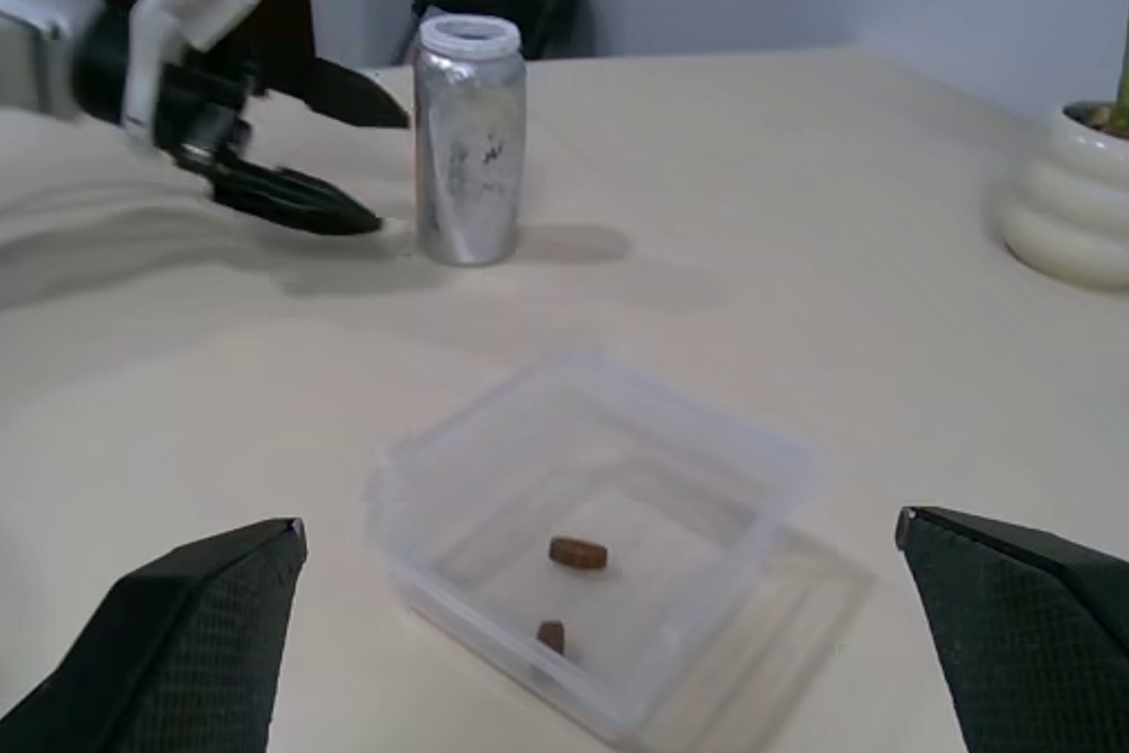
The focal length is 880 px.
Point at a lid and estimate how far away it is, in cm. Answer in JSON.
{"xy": [452, 34], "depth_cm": 40.0}
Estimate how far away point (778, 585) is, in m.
0.305
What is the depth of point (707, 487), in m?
0.344
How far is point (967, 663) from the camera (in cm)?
8.9
